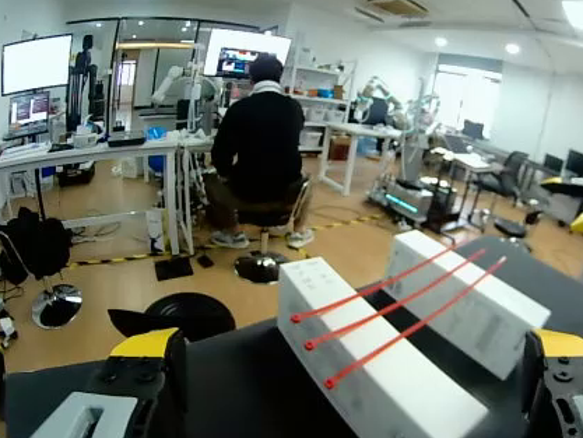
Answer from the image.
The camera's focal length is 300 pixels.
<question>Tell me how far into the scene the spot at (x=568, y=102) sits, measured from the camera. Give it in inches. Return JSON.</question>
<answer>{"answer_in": 112.5}</answer>
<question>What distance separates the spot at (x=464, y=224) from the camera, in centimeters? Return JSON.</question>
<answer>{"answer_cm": 275.1}</answer>
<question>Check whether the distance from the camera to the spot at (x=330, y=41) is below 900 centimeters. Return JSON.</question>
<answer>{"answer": true}</answer>
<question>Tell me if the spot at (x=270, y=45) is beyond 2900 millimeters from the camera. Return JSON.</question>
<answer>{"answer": false}</answer>
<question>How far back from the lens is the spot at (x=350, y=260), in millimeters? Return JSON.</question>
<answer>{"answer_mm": 2069}</answer>
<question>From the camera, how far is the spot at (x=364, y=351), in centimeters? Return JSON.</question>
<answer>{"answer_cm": 24.8}</answer>
